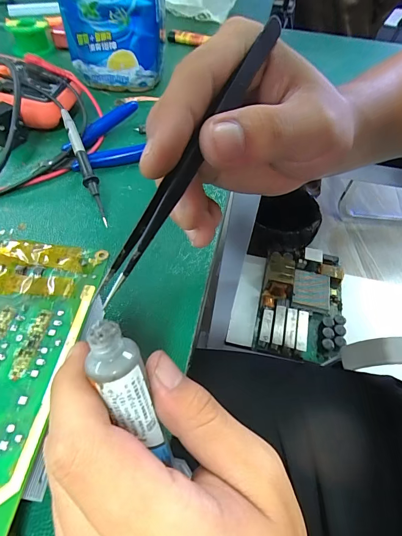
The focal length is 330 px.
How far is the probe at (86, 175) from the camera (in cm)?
27.5
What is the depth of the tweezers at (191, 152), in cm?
12.0
